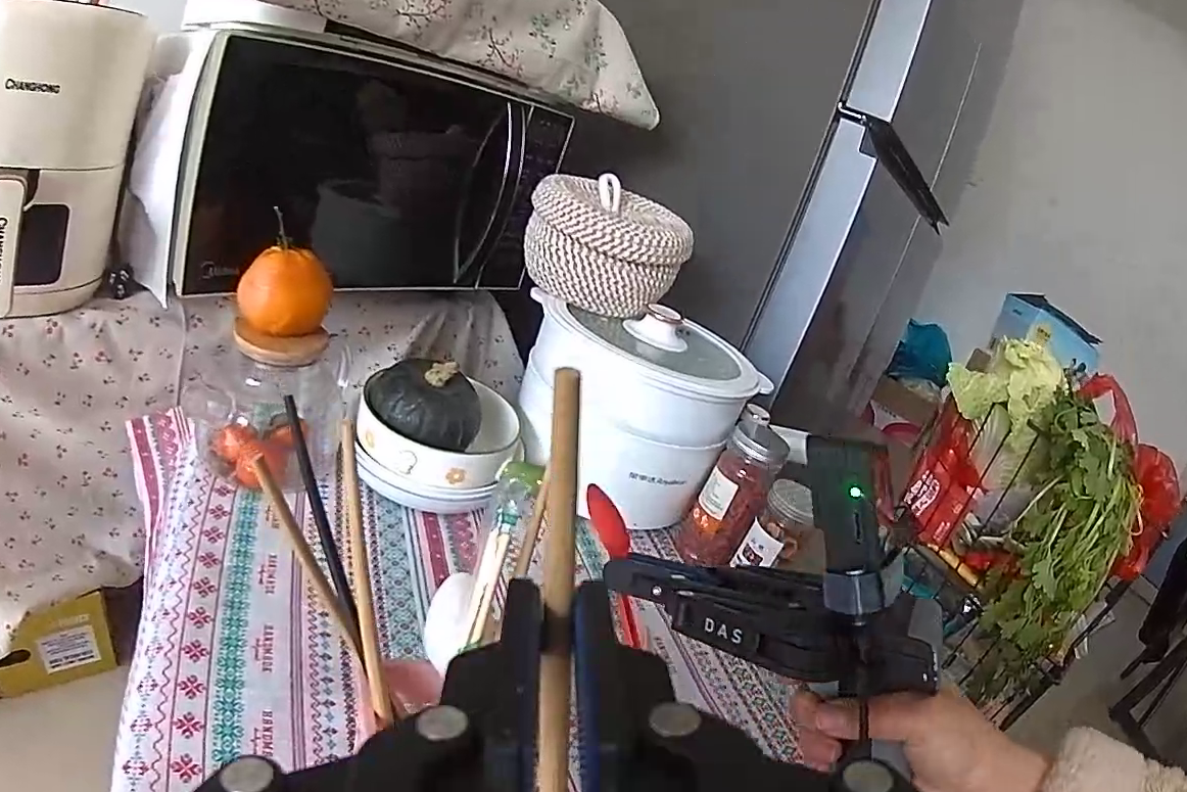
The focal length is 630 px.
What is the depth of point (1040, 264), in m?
2.136
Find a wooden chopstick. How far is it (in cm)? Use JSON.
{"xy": [365, 607], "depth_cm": 24.3}
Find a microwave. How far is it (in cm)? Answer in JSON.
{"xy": [392, 159], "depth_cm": 57.3}
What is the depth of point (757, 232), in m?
0.757
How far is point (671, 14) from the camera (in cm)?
75.9
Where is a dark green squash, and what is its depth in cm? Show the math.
Position in the image: (421, 400)
Opposite edges: (367, 399), (480, 408)
Span in the image = √((480 − 367)² + (408 − 399)²) = 113 px
Real span ≈ 9.9 cm
Depth = focal length × real span / span in the image = 630 × 9.9 / 113 = 55.2 cm
